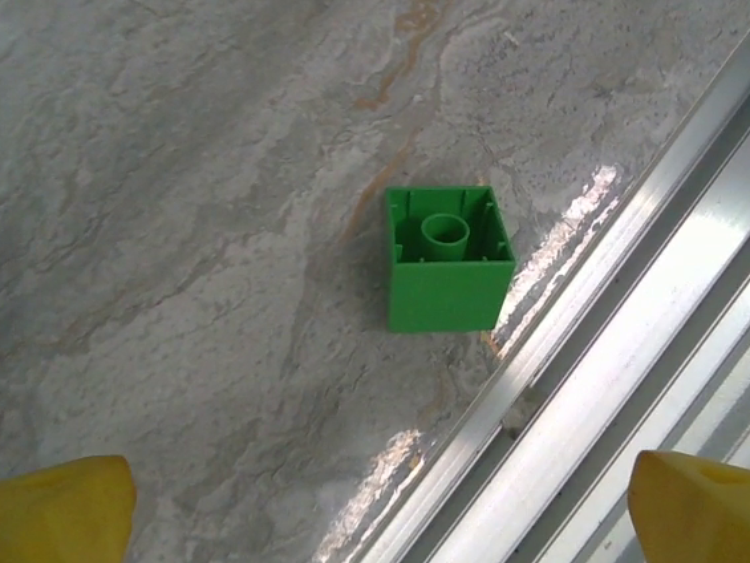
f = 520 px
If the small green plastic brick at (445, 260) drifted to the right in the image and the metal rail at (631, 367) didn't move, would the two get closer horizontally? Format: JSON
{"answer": "yes"}
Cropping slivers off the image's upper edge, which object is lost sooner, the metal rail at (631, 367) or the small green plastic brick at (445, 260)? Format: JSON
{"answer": "the small green plastic brick"}
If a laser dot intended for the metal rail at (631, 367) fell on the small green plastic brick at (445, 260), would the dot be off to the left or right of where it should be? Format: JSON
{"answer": "left"}
